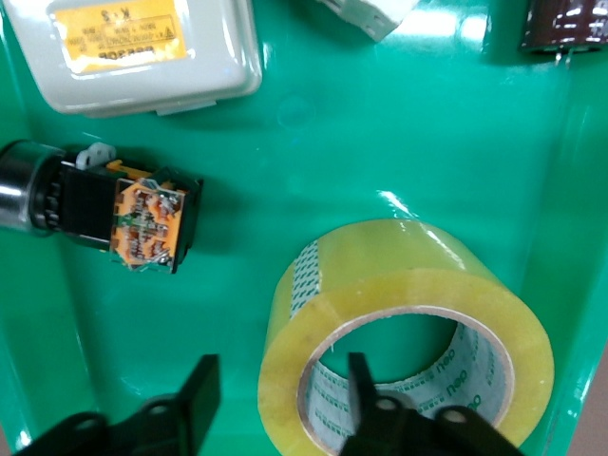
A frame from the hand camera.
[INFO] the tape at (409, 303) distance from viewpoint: 0.121 meters
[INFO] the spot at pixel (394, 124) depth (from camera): 0.148 meters
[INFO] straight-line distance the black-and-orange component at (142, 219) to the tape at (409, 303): 0.098 meters
